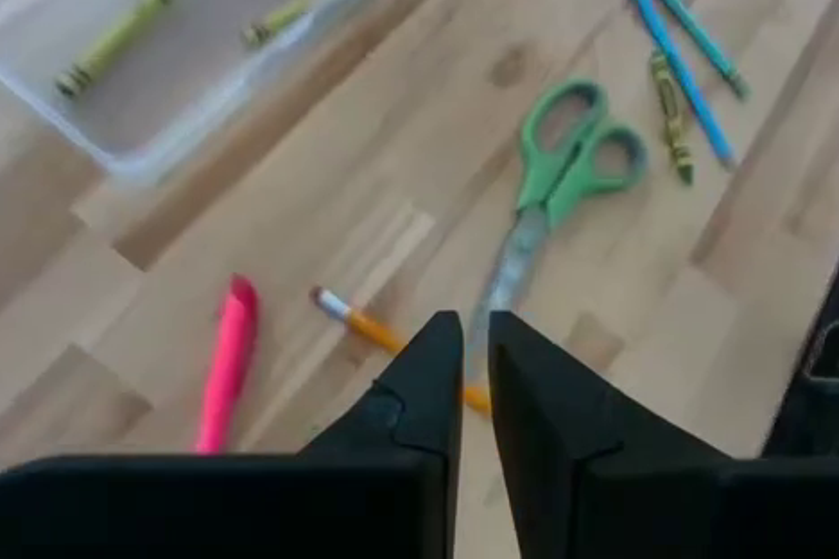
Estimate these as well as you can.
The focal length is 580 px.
Operator: If the image is given a quarter turn counterclockwise, would the pink pencil at (x=241, y=301) end up above or below the yellow-green crayon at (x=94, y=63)?
1) below
2) above
Robot: 2) above
Operator: Suppose the image were accidentally flipped horizontally. Would the orange pencil at (x=325, y=298) then show up to the right or left of the yellow-green crayon?
1) right
2) left
Robot: 2) left
